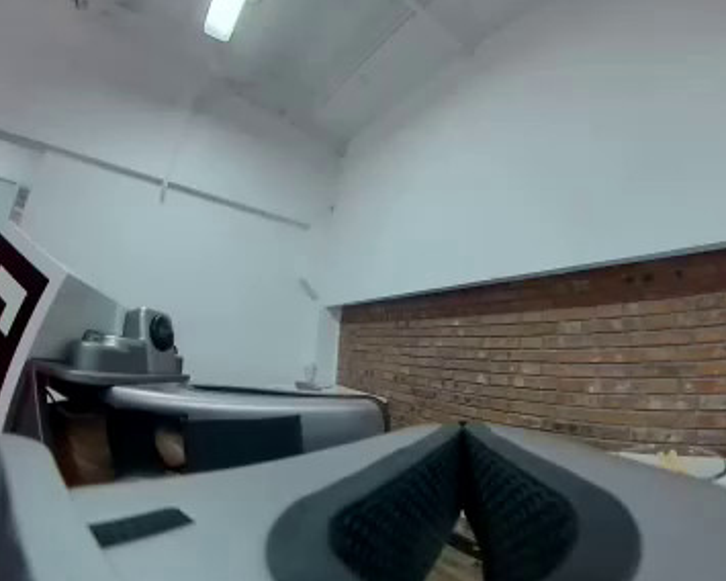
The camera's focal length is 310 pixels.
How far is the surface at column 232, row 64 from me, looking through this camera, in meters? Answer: around 2.349 meters
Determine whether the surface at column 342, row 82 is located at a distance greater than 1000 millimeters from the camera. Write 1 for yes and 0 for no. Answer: 1
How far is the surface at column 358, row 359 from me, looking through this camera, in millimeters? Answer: around 2486 millimeters
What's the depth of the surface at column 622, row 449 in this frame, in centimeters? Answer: around 80.2 centimeters
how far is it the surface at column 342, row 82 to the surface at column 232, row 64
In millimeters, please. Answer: around 993 millimeters
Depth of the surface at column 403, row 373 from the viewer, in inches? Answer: around 77.8 inches
